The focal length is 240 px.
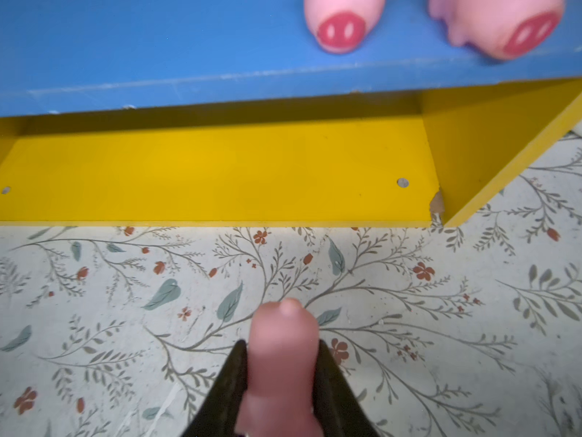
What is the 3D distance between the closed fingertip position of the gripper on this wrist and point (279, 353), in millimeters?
17

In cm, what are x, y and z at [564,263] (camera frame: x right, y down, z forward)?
(20.7, 3.2, 19.5)

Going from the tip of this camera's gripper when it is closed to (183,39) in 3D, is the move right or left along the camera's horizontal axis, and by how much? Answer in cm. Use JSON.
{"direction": "left", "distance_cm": 4.8}

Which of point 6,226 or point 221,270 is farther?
point 6,226

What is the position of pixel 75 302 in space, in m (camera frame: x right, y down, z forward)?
(-0.194, 0.071, 0.214)

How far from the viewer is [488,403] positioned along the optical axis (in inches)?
6.46

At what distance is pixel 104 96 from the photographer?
4.36 inches

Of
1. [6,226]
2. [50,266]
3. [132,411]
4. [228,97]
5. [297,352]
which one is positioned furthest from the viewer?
[6,226]

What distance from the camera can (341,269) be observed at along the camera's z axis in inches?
8.18

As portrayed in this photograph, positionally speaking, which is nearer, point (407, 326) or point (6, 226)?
point (407, 326)

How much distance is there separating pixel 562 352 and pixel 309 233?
0.609ft

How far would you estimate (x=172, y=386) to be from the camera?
0.18 metres

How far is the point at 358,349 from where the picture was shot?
18.2cm

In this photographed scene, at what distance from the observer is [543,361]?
6.74 inches

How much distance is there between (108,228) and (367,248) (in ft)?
0.84

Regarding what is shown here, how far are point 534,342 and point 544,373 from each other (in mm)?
17

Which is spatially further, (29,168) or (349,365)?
(29,168)

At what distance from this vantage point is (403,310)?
0.19 meters

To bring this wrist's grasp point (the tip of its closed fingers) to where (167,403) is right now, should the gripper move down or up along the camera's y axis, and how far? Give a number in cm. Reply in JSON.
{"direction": "down", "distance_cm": 7.8}

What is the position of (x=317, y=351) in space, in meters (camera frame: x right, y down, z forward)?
(0.009, 0.043, 0.086)

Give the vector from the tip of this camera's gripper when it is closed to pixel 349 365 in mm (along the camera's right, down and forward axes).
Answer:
(46, 50, 83)

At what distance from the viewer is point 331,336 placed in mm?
187

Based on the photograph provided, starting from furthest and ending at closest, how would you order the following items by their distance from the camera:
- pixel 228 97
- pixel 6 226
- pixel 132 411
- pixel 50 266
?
1. pixel 6 226
2. pixel 50 266
3. pixel 132 411
4. pixel 228 97

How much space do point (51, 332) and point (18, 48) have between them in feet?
0.67

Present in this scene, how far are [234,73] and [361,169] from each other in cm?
16.1

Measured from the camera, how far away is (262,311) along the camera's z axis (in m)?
0.09

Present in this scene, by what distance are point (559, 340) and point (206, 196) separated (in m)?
0.29
